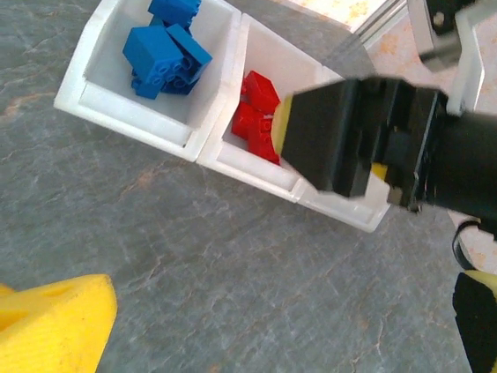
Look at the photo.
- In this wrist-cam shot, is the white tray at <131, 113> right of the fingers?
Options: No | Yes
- No
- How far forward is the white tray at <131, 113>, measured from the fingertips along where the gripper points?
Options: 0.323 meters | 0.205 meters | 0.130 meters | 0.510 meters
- 0.205 meters
